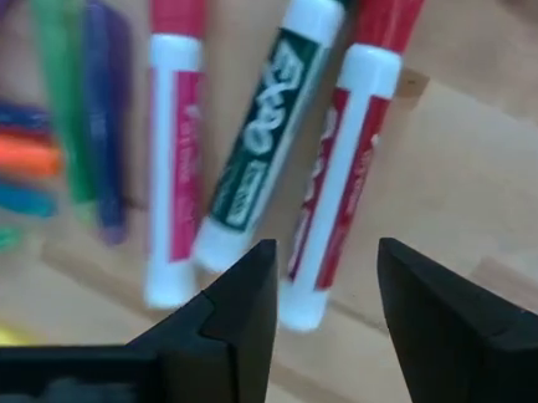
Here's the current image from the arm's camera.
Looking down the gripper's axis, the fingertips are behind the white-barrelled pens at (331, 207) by 2.8 centimetres.
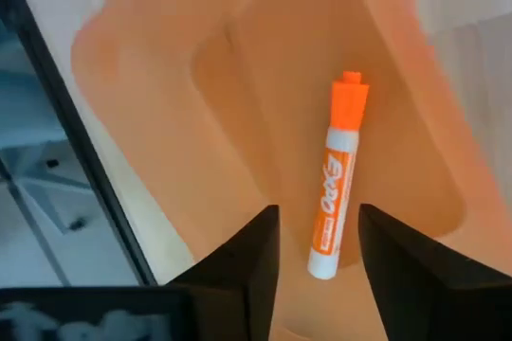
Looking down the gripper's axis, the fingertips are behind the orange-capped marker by 5.7 centimetres.
